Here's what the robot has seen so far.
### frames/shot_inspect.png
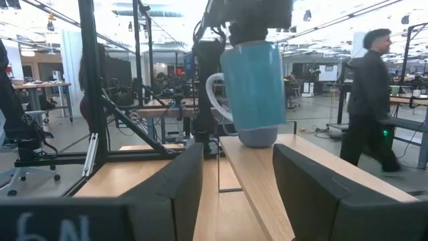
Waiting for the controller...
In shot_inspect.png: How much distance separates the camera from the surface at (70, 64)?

193.0 inches.

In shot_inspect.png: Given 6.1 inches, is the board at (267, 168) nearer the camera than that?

No.

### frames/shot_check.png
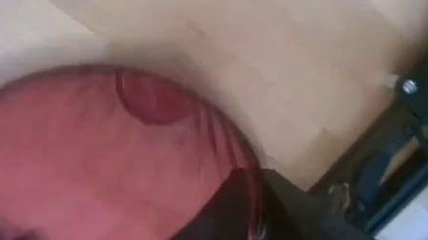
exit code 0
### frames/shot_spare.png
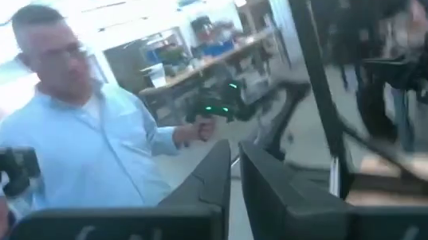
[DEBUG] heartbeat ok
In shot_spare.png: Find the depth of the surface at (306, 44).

27.6 inches.

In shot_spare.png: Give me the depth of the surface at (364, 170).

34.1 inches.

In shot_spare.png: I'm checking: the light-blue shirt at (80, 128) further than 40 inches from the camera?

No.

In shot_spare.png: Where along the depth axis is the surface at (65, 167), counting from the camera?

23.4 inches.

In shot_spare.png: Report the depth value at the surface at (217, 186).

2.7 inches.

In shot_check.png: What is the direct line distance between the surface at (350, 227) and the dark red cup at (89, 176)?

6.9 inches.

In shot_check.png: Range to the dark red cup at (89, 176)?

7.8 inches.

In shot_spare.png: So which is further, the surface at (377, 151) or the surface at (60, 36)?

The surface at (377, 151).

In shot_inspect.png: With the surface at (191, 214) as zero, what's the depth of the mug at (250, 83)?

9.0 inches.

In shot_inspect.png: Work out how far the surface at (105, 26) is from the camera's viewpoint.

179.7 inches.

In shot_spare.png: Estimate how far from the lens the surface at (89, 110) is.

25.6 inches.

